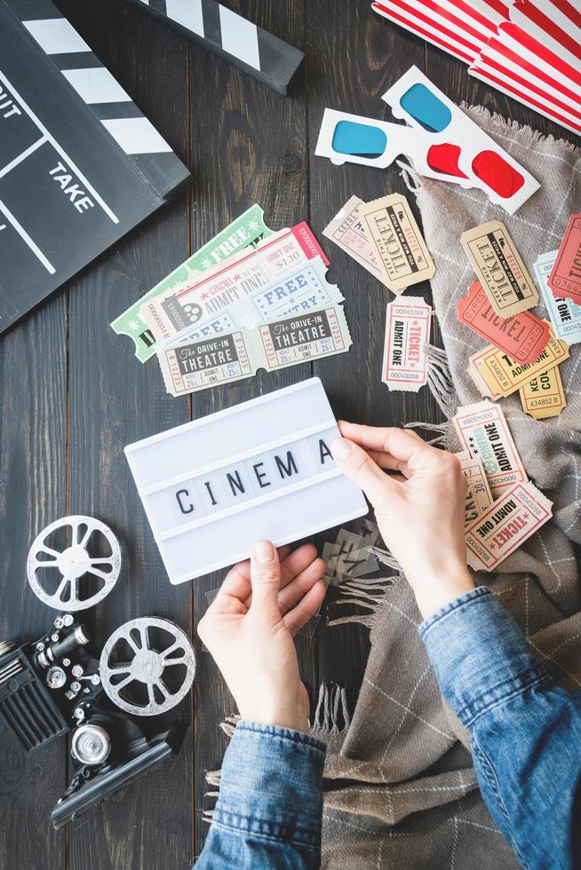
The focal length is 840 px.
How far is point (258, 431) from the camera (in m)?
0.52
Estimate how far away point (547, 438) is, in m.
0.53
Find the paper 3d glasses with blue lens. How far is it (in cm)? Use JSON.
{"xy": [428, 143], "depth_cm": 55.4}
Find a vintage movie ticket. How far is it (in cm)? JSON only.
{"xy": [253, 350], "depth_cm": 55.7}
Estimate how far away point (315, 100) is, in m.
0.56
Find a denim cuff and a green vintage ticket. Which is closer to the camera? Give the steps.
Denim cuff: pixel (478, 653), depth: about 44.3 cm
Green vintage ticket: pixel (191, 269), depth: about 55.9 cm
Depths: 44.3 < 55.9
Answer: denim cuff
